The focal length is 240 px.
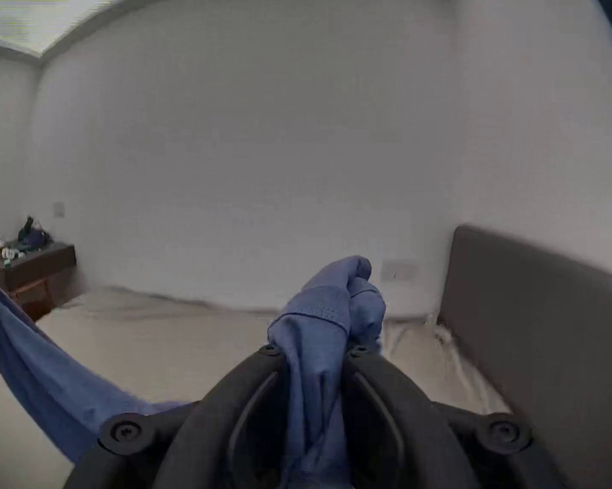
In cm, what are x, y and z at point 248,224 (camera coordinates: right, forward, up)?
(-26.0, 106.7, 8.7)

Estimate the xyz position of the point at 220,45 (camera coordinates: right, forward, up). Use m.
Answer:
(-0.437, 0.883, 0.982)

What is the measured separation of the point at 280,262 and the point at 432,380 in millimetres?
793

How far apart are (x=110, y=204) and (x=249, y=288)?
95.7 cm

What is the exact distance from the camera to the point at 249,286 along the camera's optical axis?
3.724 feet

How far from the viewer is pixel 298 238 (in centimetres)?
106.9

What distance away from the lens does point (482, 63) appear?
0.676m

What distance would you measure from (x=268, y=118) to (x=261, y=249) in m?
0.588

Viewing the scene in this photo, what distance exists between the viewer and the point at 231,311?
3.725ft

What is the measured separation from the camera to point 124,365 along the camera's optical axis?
63.3 cm

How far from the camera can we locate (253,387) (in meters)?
0.074

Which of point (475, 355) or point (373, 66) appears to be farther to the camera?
point (373, 66)

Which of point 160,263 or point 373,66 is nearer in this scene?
point 373,66

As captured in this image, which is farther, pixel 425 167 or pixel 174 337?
pixel 425 167

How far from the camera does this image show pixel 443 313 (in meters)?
1.020

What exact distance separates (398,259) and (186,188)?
41.40 inches

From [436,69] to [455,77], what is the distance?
4.24 inches

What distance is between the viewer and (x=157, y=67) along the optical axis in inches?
35.84

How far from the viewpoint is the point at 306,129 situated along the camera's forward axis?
3.160ft

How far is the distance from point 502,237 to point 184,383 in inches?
45.88

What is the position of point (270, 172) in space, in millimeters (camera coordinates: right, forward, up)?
(-154, 1011, 310)
